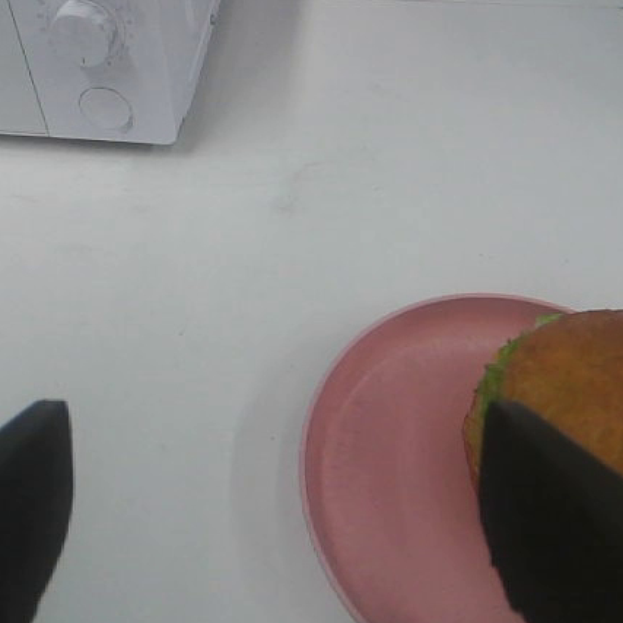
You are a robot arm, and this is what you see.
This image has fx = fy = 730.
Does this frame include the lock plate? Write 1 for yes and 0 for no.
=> 0
Where in the image do you see the burger, and how far from the camera (in cm)?
=> column 622, row 412, 29.4 cm
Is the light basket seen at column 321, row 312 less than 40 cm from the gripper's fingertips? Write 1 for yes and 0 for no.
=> The camera can't see the light basket from here.
